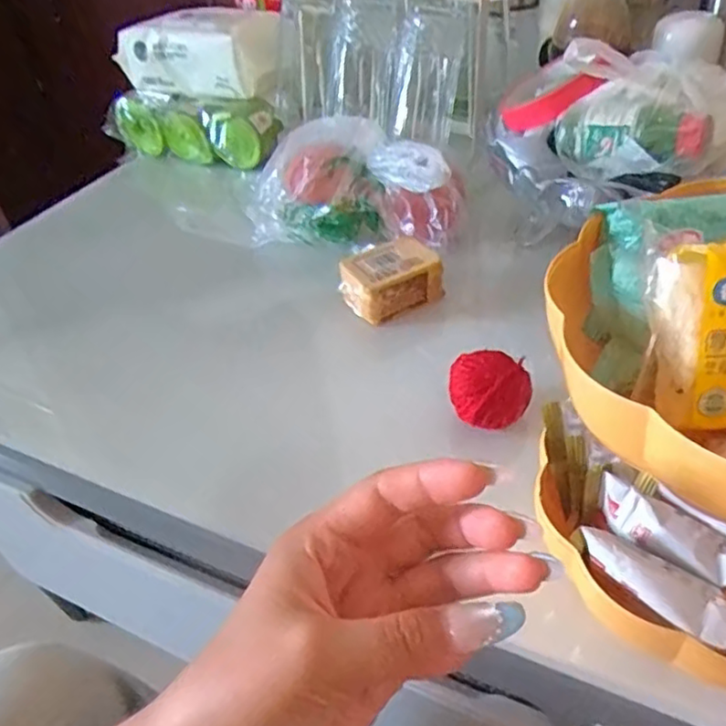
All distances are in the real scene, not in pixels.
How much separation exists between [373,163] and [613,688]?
0.42 m

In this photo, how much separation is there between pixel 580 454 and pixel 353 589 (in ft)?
0.52

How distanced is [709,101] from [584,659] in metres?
0.38

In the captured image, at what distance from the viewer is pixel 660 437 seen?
0.675ft

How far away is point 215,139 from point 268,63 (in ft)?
0.34

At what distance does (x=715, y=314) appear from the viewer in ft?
0.71

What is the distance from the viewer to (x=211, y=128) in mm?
731

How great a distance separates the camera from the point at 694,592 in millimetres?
260

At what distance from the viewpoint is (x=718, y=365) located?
8.72 inches

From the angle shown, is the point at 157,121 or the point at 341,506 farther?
the point at 157,121

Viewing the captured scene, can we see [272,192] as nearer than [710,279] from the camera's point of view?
No

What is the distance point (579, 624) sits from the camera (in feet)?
1.17

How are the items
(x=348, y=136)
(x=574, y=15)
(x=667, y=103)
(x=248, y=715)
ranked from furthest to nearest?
(x=574, y=15)
(x=348, y=136)
(x=667, y=103)
(x=248, y=715)

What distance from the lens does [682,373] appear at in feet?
0.75

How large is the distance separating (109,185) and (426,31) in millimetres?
415

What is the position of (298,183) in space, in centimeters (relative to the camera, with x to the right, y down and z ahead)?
(-5.8, -16.1, 58.2)

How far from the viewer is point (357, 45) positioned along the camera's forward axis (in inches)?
24.41

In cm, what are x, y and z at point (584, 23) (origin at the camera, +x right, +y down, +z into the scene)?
(22.1, -33.8, 64.0)

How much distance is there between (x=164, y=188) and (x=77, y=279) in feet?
0.51

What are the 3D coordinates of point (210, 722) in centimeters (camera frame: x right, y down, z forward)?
(-4.4, 10.4, 18.3)

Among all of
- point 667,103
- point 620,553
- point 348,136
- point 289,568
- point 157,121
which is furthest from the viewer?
point 157,121

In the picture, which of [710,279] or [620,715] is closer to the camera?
[710,279]

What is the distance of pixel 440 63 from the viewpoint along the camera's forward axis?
61.4 cm
